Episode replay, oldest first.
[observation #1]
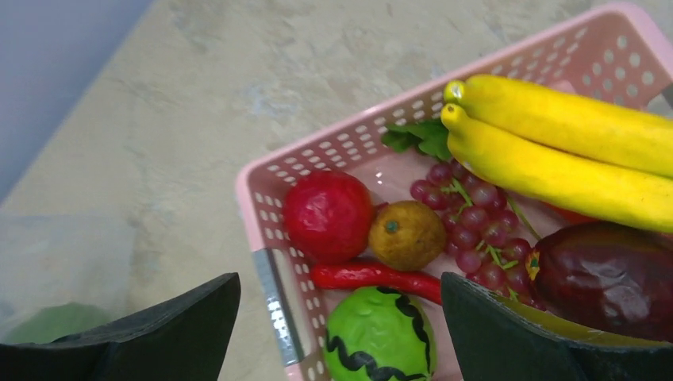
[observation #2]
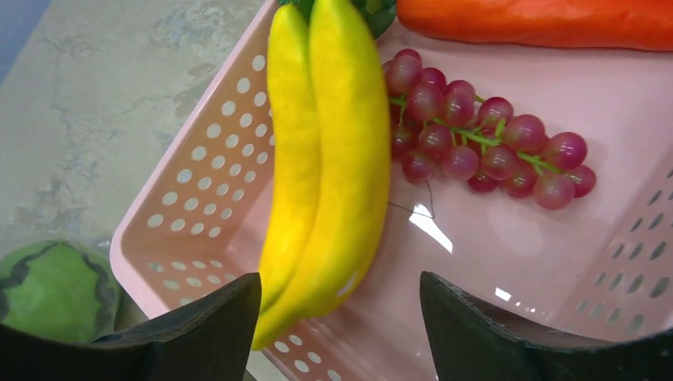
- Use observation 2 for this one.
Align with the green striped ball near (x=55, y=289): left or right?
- left
